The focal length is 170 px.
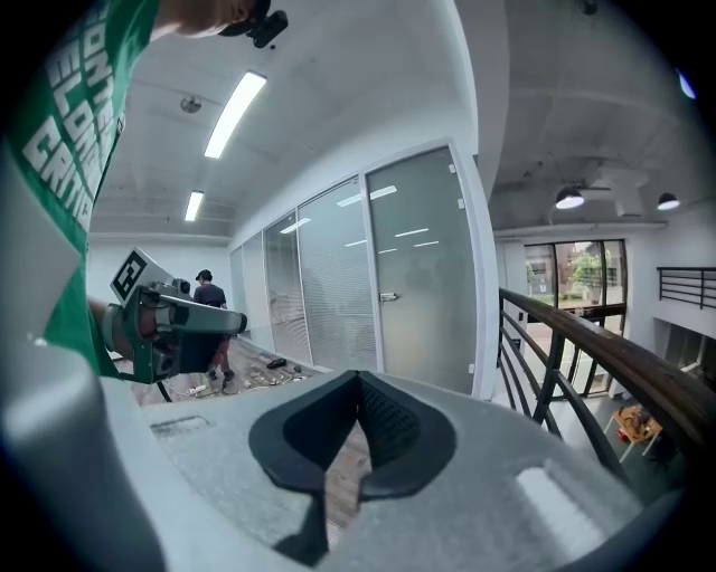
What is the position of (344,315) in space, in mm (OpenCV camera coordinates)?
(-190, 322, 1878)

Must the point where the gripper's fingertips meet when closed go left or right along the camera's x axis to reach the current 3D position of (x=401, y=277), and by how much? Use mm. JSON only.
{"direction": "right", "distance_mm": 373}

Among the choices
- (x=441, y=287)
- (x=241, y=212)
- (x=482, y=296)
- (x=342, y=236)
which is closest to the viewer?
(x=482, y=296)

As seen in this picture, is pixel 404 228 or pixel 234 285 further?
pixel 234 285

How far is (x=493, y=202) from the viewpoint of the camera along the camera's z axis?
300.1 cm

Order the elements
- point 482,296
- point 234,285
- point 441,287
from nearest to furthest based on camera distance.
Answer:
point 482,296, point 441,287, point 234,285

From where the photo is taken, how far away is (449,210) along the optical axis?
4.074 ft

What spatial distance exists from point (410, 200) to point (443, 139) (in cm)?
66.3

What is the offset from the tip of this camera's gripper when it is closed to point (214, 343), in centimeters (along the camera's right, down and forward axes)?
(-19.1, 2.3, 7.4)

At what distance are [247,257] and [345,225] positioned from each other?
2633 mm

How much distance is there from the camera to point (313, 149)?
6.410 ft

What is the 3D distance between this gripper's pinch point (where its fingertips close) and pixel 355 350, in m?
1.854

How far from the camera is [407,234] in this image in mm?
1453

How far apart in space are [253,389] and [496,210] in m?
5.416

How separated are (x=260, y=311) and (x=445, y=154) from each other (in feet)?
12.008

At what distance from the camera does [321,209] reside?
1.954 m

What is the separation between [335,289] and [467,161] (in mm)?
1790

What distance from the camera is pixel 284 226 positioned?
7.791ft

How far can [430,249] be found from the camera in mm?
1359

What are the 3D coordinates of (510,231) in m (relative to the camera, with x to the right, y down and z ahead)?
(3.273, -1.210, 2.906)

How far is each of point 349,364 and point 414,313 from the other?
101.2 cm

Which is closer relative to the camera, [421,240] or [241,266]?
[421,240]

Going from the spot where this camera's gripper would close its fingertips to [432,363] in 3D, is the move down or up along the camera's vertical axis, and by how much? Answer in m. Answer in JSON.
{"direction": "down", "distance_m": 0.650}

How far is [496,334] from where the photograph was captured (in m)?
1.063

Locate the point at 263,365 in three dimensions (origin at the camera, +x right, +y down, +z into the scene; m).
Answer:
(-1.550, 1.258, 2.343)

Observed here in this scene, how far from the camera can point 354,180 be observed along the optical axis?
65.85 inches
